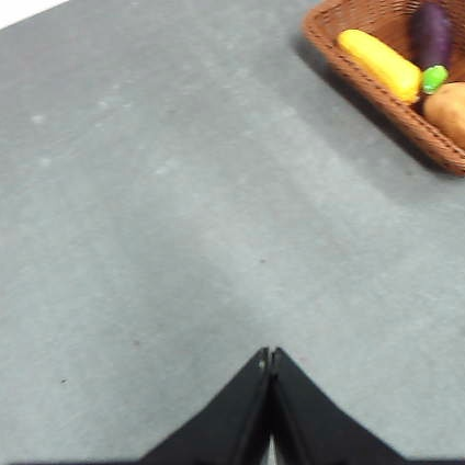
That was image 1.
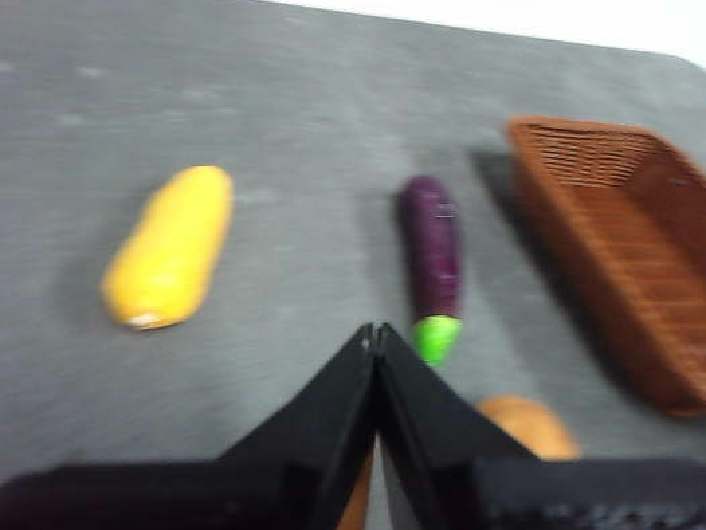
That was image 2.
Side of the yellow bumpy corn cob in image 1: right.
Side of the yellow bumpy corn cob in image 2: left.
